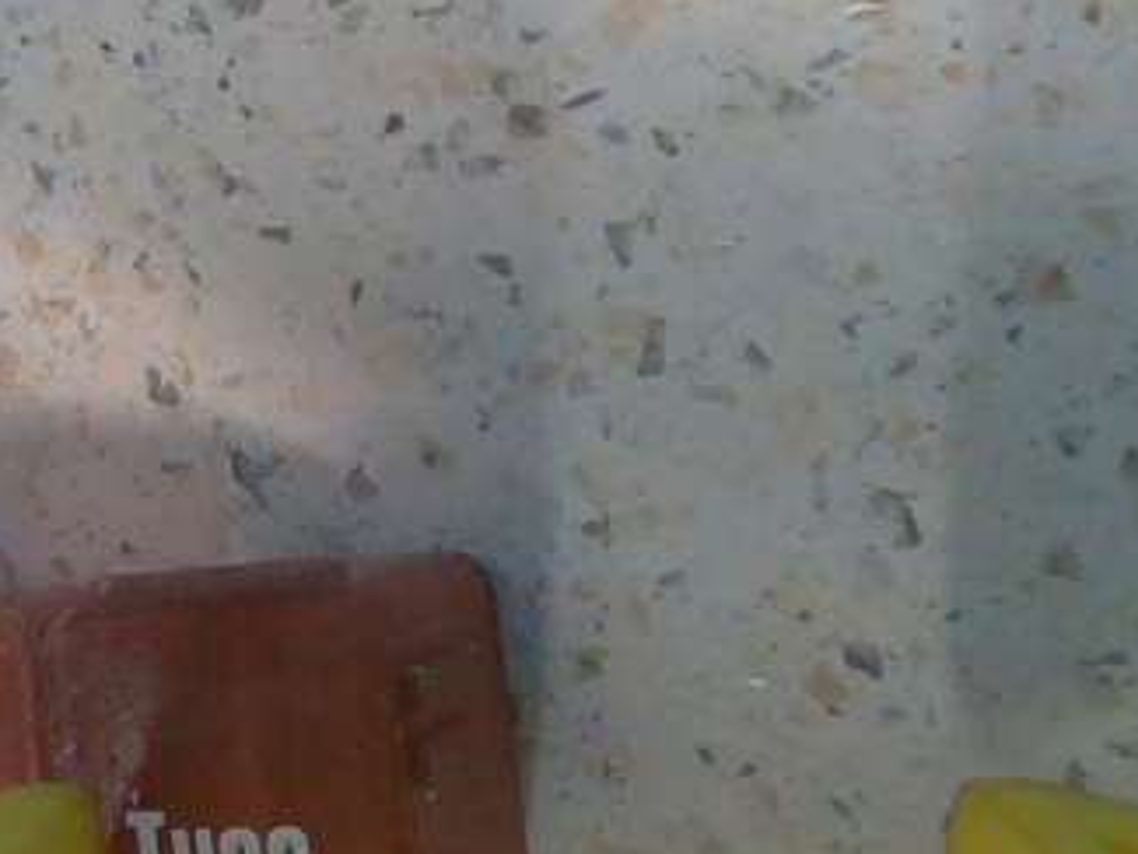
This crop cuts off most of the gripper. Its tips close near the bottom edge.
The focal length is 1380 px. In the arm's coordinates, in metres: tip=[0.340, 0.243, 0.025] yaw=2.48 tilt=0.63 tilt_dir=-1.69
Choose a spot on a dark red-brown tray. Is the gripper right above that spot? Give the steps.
Dark red-brown tray: at (271, 820)
Where the gripper would land: (586, 799)
Error right in the picture ≈ -0.018 m
Error up in the picture ≈ 0.001 m
Picture right, in the arm's axes = (cos(yaw), sin(yaw)) = (cos(2.48), sin(2.48)) = (-0.789, 0.614)
Picture up, in the arm's axes = (-sin(yaw), cos(yaw)) = (-0.614, -0.789)
Move = error right × picture right + error up × picture up = -0.018 × (-0.789, 0.614) + 0.001 × (-0.614, -0.789) = (0.014, -0.012) m
Target = tip + move = (0.340, 0.243) + (0.014, -0.012) = (0.354, 0.231) m
Distance to move = √(0.014² + (-0.012)²) = 0.018 m
Lined up (within 0.02 m)? 0.018 < 0.02, so yes
